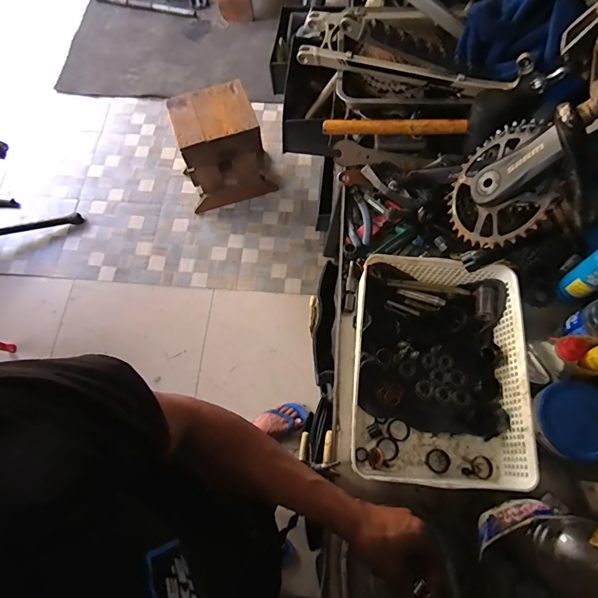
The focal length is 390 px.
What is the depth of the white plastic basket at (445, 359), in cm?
60.3
